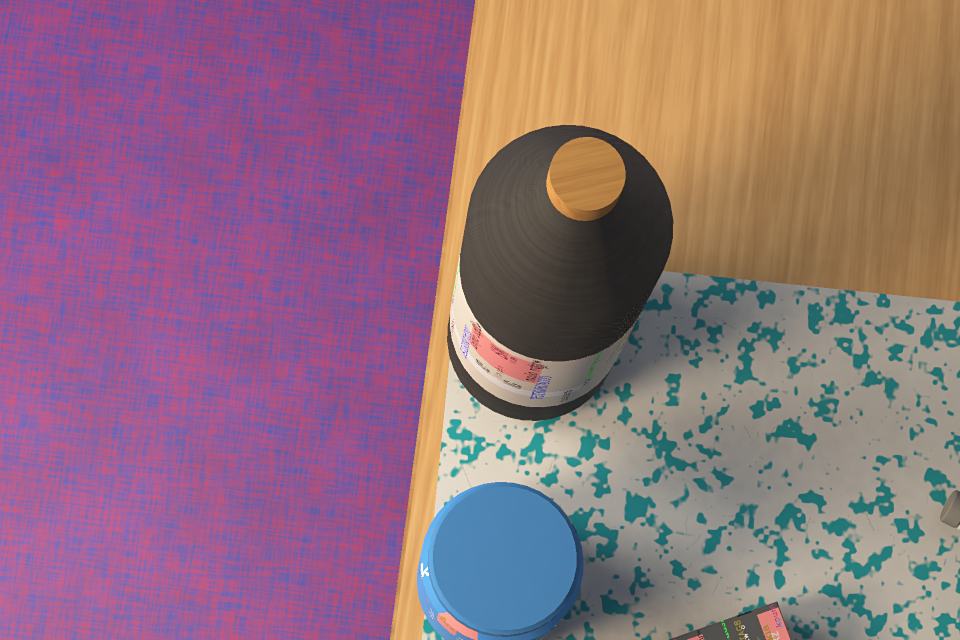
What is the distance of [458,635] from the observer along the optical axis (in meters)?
1.15

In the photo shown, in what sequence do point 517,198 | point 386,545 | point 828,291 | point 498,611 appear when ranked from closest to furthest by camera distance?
point 517,198 < point 498,611 < point 828,291 < point 386,545

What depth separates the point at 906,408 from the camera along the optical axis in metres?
1.25

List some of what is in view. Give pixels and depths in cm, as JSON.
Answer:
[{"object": "jar", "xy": [499, 565], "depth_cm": 111.9}]

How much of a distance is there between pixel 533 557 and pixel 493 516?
2.7 centimetres

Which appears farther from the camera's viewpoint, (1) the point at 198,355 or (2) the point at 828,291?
(1) the point at 198,355

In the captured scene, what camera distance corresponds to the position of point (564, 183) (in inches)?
37.18

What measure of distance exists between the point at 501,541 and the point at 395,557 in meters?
0.73

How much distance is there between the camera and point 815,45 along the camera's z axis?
1.29 meters

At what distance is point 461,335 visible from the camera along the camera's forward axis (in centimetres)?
115.7

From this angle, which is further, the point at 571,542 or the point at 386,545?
the point at 386,545

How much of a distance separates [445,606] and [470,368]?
131 millimetres

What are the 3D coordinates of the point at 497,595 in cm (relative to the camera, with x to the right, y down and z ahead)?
(0.8, 12.8, 111.6)

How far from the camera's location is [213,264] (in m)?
1.88

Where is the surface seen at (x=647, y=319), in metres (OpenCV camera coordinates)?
(0.087, 0.000, 1.254)

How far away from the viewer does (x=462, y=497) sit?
3.693 feet

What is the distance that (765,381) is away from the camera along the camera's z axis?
1.25m

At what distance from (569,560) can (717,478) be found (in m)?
0.14
